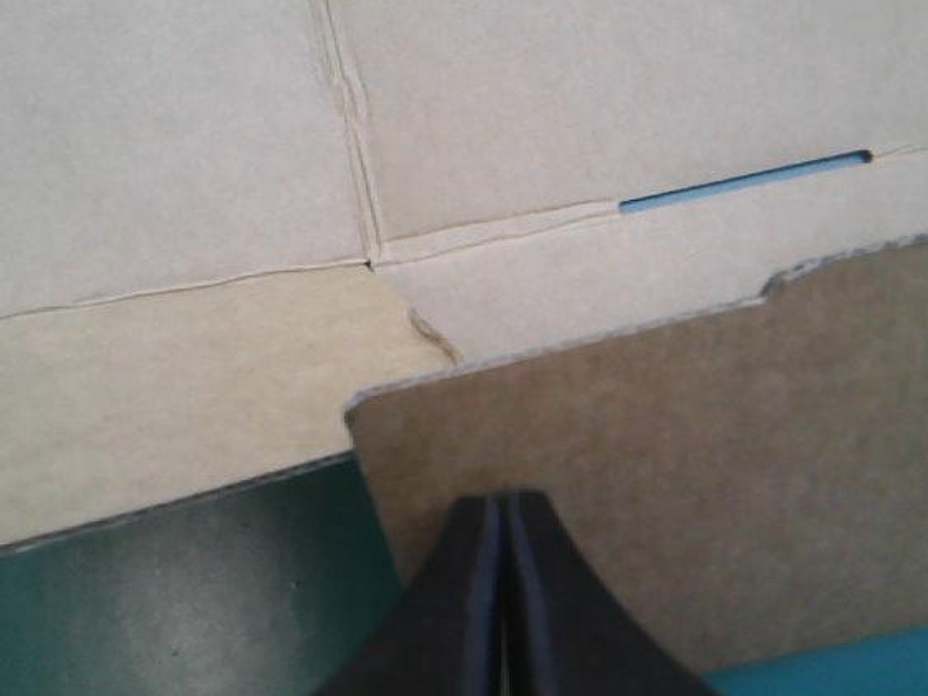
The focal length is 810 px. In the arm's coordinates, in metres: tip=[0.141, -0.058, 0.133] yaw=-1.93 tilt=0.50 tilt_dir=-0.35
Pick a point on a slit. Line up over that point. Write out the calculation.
Slit: at (861, 157)
Going straight down, the gripper lands at: (504, 518)
Error right in the picture: about 0.087 m
Error up in the picture: about 0.082 m
Picture right, in the arm's axes = (cos(yaw), sin(yaw)) = (cos(-1.93), sin(-1.93)) = (-0.352, -0.936)
Picture up, in the arm's axes = (-sin(yaw), cos(yaw)) = (0.936, -0.352)
Move = error right * picture right + error up * picture up = 0.087 * (-0.352, -0.936) + 0.082 * (0.936, -0.352) = (0.046, -0.110) m
Goal = tip + move = (0.141, -0.058) + (0.046, -0.110) = (0.187, -0.168) m
Length of the move = sqrt(0.046^2 + (-0.110)^2) = 0.119 m
Lined up before the move (within 0.02 m)? 0.119 >= 0.02, so no
